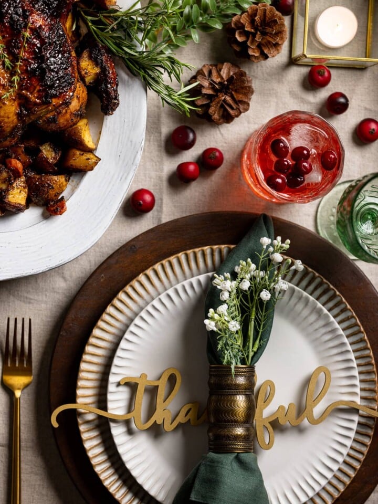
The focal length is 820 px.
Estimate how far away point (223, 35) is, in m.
0.735
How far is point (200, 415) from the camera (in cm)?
71.1
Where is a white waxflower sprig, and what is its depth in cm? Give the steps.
Position in the image: (249, 301)
Opposite edges: (222, 362), (280, 236)
Size in pixels = √((280 − 222)² + (362 − 236)²) = 139 px
Real size ≈ 11.5 cm
Depth = focal length × real size ÷ size in pixels = 820 × 11.5 ÷ 139 = 67.8 cm
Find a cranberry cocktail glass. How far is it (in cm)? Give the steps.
Position in the image: (293, 158)
Opposite edges: (243, 174), (341, 144)
Size in pixels = √((341 − 243)² + (174 − 144)²) = 102 px
Real size ≈ 8.9 cm
Depth = focal length × real size ÷ size in pixels = 820 × 8.9 ÷ 102 = 71.5 cm
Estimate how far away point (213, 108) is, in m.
0.715
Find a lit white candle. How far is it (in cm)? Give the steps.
Position in the image: (336, 27)
Opposite edges: (319, 41), (353, 12)
Size in pixels = √((353 − 319)² + (41 − 12)²) = 45 px
Real size ≈ 3.9 cm
Depth = focal length × real size ÷ size in pixels = 820 × 3.9 ÷ 45 = 71.1 cm
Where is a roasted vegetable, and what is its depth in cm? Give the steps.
Position in the image: (45, 187)
Opposite edges: (29, 190), (67, 182)
Size in pixels = √((67 − 29)² + (190 − 182)²) = 39 px
Real size ≈ 3.3 cm
Depth = focal length × real size ÷ size in pixels = 820 × 3.3 ÷ 39 = 69.4 cm
